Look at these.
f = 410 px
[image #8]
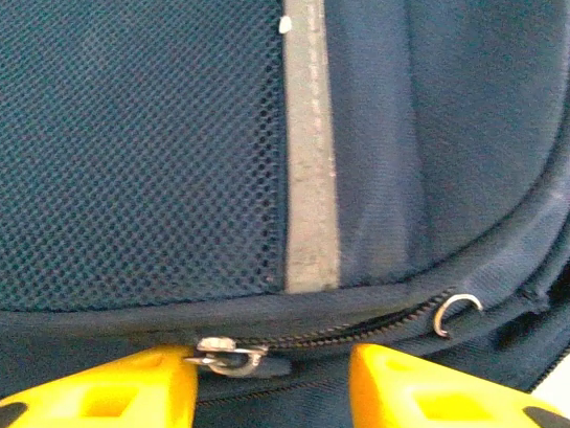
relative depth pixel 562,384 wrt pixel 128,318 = 10cm
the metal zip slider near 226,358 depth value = 8cm
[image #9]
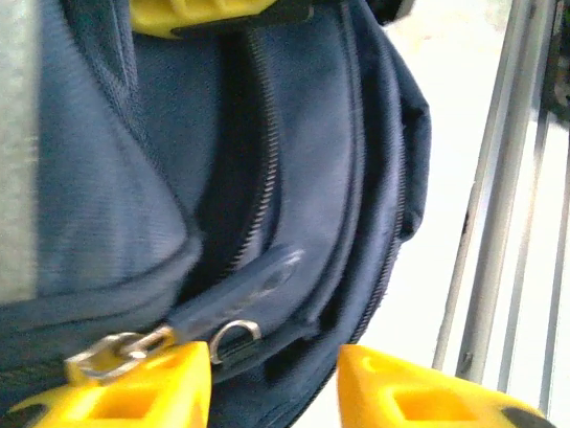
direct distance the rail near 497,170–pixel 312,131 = 22cm
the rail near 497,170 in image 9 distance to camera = 29cm
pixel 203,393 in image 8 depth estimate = 9cm
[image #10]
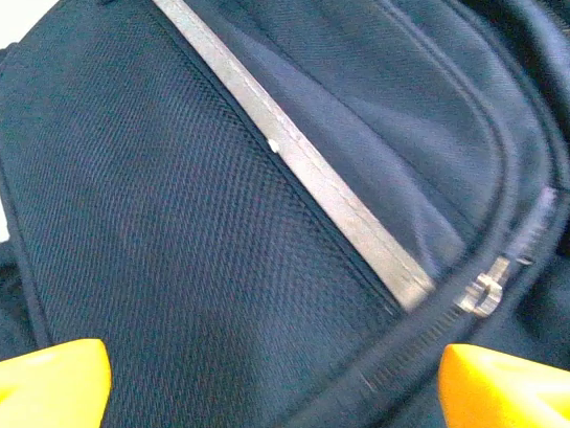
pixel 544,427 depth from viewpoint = 6cm
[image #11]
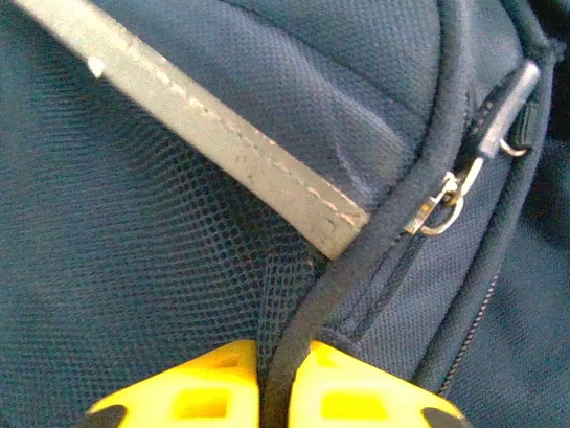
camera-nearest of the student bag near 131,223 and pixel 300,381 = pixel 300,381
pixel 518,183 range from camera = 11cm
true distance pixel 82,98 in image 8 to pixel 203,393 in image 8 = 8cm
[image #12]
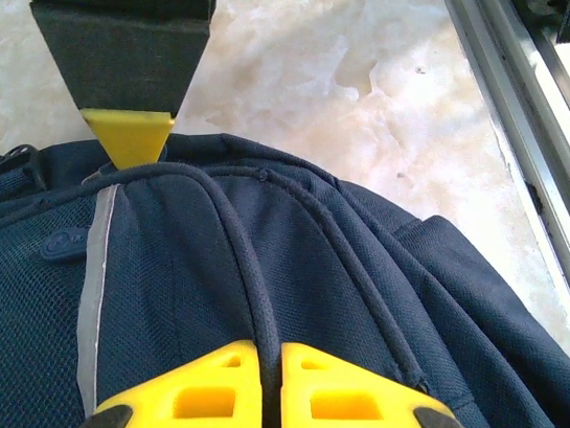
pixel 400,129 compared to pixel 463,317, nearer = pixel 463,317
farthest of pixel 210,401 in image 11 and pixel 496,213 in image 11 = pixel 496,213 in image 11
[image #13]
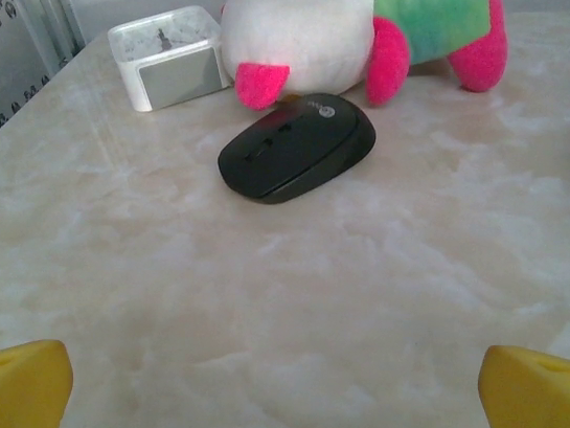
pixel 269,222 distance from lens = 22cm
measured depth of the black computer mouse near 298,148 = 22cm
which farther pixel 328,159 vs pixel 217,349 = pixel 328,159
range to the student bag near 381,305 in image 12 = 12cm
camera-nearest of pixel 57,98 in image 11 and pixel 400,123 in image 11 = pixel 400,123 in image 11
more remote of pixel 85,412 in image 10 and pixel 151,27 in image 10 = pixel 151,27 in image 10
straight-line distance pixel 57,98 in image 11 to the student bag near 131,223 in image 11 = 5cm
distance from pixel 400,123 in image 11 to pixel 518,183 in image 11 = 5cm
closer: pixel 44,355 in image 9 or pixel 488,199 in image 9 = pixel 44,355 in image 9
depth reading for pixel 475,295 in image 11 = 11cm
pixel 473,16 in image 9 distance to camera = 32cm
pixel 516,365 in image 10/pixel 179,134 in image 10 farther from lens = pixel 179,134 in image 10
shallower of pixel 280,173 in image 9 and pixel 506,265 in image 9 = pixel 280,173 in image 9
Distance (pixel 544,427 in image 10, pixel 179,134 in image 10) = 13cm
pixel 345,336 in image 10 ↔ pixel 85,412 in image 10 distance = 6cm
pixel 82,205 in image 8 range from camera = 8cm
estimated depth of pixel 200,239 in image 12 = 13cm
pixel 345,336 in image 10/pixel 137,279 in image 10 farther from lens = pixel 137,279 in image 10
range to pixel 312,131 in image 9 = 12cm
